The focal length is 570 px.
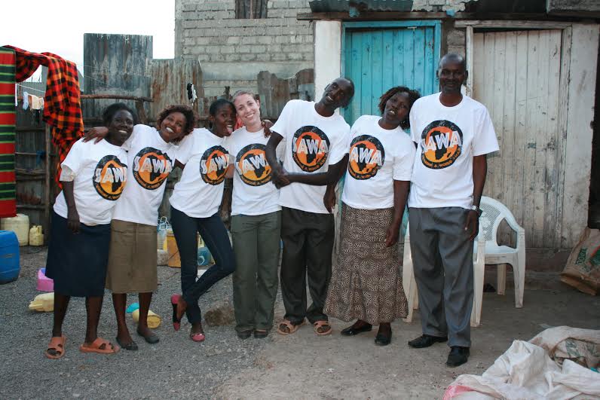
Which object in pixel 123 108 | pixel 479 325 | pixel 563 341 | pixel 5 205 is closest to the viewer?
pixel 563 341

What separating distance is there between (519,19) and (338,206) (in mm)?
2609

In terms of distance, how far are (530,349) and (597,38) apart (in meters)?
4.14

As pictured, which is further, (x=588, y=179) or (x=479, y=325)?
(x=588, y=179)

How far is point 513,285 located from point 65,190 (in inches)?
172

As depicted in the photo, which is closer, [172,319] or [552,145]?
[172,319]

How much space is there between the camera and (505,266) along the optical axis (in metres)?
5.45

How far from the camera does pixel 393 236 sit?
393 centimetres

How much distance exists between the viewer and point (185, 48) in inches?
467

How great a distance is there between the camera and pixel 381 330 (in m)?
4.09

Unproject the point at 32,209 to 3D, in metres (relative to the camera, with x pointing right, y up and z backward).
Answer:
(-3.79, -0.13, -8.12)

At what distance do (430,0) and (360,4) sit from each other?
2.85 feet

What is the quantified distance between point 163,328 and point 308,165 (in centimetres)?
173

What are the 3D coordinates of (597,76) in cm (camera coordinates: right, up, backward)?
(308, 128, -595)

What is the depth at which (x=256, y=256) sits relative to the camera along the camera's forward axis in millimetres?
4211

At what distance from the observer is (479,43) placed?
19.6 feet

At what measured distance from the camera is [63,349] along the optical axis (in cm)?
387

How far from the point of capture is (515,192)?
609cm

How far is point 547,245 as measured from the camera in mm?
6094

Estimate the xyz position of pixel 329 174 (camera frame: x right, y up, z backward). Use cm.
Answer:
(21, 18, -402)

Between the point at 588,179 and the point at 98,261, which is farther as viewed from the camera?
the point at 588,179

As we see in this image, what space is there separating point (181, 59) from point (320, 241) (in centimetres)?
792

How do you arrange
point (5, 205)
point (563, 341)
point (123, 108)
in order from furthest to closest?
point (5, 205), point (123, 108), point (563, 341)
